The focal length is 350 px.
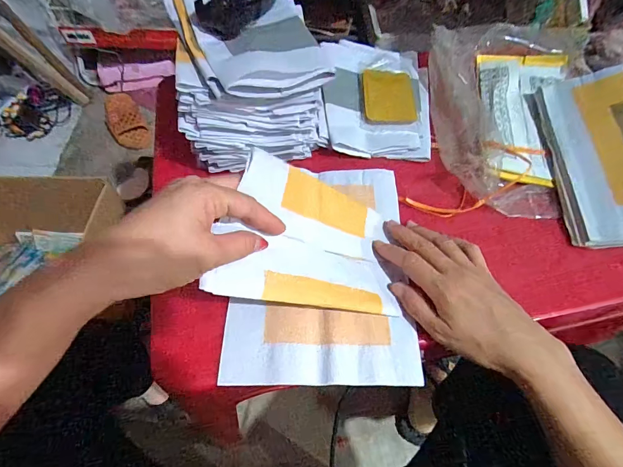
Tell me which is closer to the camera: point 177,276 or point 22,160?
point 177,276

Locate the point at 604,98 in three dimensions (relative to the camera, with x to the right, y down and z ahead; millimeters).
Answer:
(370, -170, 444)

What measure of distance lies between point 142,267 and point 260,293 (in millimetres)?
96

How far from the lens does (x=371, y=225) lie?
0.386 m

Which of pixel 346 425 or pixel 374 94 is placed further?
pixel 346 425

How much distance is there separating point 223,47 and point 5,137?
1.109 metres

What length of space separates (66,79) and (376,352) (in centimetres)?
138.3

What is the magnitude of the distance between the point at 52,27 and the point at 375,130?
1253mm

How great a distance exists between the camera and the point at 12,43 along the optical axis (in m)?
1.088

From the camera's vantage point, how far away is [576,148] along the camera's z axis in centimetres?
42.1

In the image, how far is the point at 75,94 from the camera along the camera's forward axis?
46.98 inches

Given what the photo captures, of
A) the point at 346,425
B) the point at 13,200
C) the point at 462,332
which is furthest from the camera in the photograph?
the point at 13,200

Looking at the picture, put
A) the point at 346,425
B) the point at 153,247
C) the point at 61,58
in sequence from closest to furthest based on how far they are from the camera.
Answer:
1. the point at 153,247
2. the point at 346,425
3. the point at 61,58

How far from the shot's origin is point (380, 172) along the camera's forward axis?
0.424 metres

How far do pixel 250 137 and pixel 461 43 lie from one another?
35.2 centimetres

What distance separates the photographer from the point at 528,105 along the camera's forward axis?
1.597 feet

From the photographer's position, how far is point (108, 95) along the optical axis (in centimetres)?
123.1

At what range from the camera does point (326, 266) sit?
12.65 inches

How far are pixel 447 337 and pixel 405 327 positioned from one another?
4.1cm

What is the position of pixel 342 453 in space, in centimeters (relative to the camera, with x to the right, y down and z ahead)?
(6.4, 44.8, 71.7)

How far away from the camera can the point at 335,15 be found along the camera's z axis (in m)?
1.325

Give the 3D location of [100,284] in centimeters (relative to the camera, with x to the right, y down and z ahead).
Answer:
(-11.7, 2.8, 19.5)
